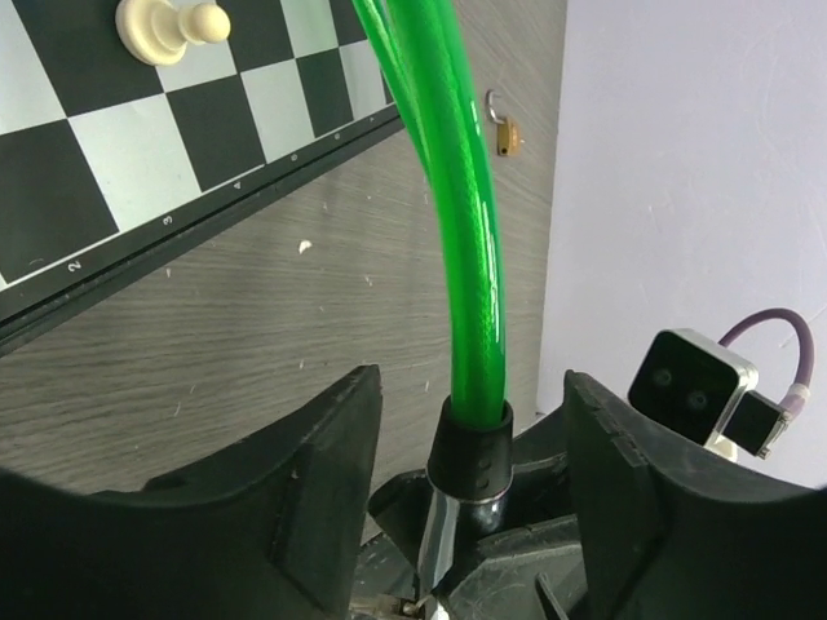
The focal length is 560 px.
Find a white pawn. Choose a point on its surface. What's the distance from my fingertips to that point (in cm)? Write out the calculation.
Where the fingertips would meet: pixel (467, 380), depth ~ 14.9 cm
White pawn: pixel (158, 26), depth ~ 16.8 cm
Forward = object depth - fingertip depth = 16.8 - 14.9 = 1.9 cm
Right of the fingertips ~ -9.4 cm
Down from the fingertips ~ -10.5 cm
Distance = sqrt(forward**2 + right**2 + down**2) = sqrt(1.9**2 + (-9.4)**2 + (-10.5)**2) = 14.2 cm
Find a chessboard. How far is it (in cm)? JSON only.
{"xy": [101, 149], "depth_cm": 16.7}
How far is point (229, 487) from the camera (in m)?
0.068
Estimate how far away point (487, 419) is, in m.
0.126
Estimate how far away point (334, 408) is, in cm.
10.7
